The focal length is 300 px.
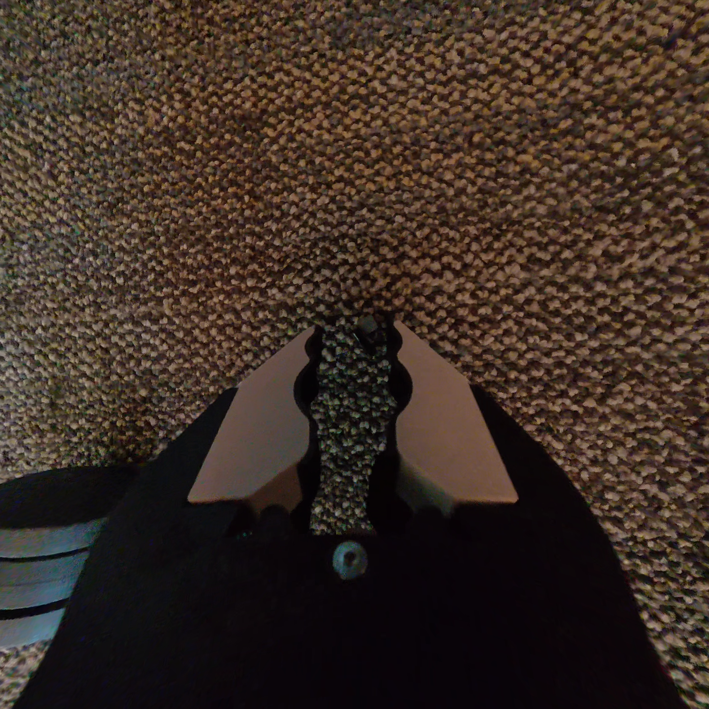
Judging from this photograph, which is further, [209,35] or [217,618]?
[209,35]

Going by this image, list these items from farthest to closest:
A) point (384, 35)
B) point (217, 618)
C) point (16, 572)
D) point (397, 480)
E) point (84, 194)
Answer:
point (84, 194) → point (384, 35) → point (16, 572) → point (397, 480) → point (217, 618)

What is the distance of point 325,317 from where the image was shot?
157 millimetres

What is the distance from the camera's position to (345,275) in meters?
0.16

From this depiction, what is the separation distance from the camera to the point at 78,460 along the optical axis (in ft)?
0.56

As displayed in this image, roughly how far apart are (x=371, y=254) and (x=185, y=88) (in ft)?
0.50

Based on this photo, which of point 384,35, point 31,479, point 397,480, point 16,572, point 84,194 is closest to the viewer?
point 397,480

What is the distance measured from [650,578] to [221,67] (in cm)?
33.8

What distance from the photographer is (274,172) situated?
0.17m

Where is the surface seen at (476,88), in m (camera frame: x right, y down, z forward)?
(0.062, -0.136, 0.152)

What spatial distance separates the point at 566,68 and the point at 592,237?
8.6 centimetres

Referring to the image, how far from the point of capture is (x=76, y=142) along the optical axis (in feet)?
0.61

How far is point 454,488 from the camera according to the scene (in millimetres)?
64

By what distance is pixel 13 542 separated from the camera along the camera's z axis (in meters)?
0.11

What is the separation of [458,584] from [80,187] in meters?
0.27

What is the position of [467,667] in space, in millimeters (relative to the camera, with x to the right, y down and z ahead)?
(15, 41, 39)

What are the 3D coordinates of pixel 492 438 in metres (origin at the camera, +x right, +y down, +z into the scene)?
(0.035, 0.021, 0.076)

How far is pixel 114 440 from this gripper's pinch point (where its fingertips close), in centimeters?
15.2

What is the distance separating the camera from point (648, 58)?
0.14m

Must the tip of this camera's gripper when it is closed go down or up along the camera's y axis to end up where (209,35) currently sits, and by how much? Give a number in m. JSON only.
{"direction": "up", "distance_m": 0.173}

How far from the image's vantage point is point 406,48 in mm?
158

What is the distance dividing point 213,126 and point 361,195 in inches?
3.87

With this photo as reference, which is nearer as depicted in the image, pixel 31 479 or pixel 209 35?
pixel 31 479

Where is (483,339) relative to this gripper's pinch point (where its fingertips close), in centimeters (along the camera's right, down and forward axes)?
(6.2, 0.8, -0.7)

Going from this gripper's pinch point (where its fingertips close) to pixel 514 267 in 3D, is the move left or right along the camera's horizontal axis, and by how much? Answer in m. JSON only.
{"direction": "right", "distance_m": 0.077}

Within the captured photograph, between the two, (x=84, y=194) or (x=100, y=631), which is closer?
(x=100, y=631)

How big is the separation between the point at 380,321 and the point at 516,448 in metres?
0.09
